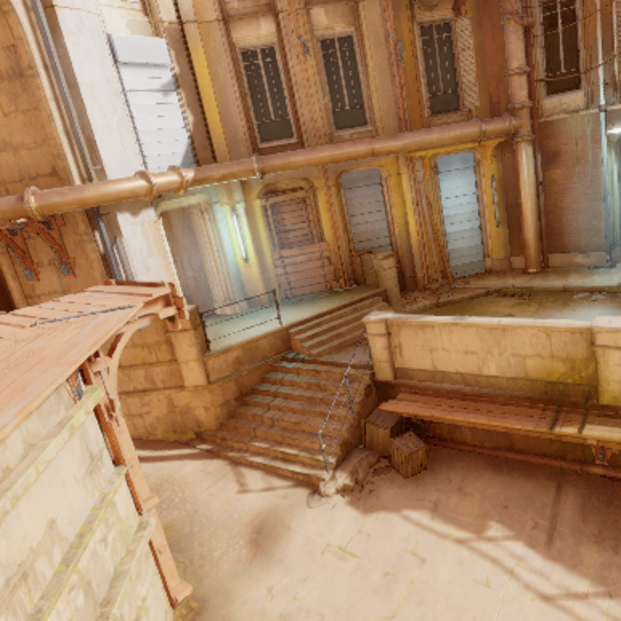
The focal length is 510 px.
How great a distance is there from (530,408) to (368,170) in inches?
351

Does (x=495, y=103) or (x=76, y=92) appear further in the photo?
(x=495, y=103)

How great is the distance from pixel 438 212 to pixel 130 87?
29.6 ft

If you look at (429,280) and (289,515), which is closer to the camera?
(289,515)

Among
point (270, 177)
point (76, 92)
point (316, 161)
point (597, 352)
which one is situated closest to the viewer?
point (597, 352)

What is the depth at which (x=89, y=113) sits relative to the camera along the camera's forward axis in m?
12.3

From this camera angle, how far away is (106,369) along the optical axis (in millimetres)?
7890

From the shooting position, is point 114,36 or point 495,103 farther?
point 495,103

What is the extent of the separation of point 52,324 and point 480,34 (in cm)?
1367

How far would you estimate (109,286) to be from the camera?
31.2ft

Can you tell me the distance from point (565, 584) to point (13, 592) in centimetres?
745

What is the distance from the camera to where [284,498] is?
10504mm

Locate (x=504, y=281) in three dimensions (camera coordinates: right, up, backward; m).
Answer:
(5.97, 0.88, -14.95)

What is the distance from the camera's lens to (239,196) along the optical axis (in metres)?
15.2

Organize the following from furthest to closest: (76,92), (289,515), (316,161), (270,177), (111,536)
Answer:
(270,177), (316,161), (76,92), (289,515), (111,536)

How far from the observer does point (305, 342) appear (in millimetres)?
13267

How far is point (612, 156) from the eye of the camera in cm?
1345

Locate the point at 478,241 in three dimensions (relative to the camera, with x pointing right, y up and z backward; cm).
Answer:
(557, 226, -1612)

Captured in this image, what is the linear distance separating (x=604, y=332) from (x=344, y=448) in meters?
5.64

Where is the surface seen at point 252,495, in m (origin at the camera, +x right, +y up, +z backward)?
(-1.09, -3.75, -10.84)

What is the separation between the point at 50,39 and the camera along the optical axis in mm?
11722

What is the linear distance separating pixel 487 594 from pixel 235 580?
4198 mm

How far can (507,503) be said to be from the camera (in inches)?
365
